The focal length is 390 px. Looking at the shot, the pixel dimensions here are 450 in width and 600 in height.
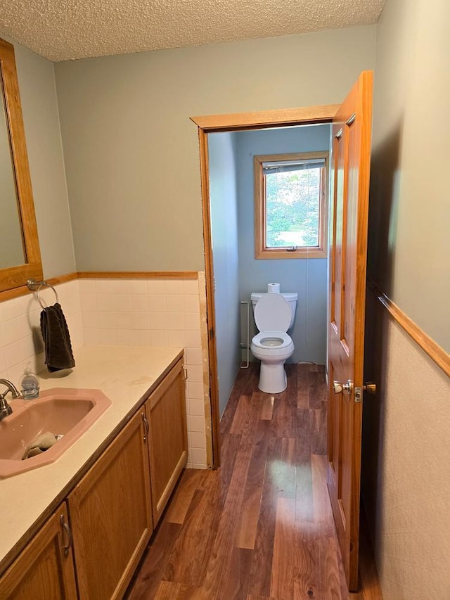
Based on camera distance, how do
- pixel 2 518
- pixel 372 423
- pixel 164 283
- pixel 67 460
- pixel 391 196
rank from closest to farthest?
pixel 2 518 < pixel 67 460 < pixel 391 196 < pixel 372 423 < pixel 164 283

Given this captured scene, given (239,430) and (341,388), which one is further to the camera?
(239,430)

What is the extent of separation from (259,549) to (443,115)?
1956 mm

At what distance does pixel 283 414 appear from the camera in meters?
3.23

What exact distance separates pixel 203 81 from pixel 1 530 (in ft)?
6.90

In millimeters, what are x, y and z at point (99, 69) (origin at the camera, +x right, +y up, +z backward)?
(-685, 1259, -2150)

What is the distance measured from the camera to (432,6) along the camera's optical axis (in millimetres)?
1079

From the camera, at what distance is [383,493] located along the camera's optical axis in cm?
162

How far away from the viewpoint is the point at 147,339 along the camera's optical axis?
242 centimetres

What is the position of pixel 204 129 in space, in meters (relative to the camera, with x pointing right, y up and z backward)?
(-0.11, 0.92, -2.14)

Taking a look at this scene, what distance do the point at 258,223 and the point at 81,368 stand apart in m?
2.53

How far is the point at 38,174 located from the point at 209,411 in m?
1.67

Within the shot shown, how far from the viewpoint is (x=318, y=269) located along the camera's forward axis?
3.99 metres

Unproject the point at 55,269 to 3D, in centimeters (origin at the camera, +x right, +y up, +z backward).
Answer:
(-95, 17, -221)

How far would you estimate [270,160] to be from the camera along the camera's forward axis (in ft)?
12.9

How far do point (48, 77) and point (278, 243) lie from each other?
2.56 meters

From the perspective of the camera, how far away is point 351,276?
1.55m

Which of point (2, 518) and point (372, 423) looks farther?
point (372, 423)

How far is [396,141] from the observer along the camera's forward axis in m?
1.44

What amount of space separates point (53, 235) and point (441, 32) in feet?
6.42

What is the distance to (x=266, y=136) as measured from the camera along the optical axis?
153 inches

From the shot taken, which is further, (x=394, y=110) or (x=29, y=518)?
(x=394, y=110)

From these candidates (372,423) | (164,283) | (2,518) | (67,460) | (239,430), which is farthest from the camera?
(239,430)
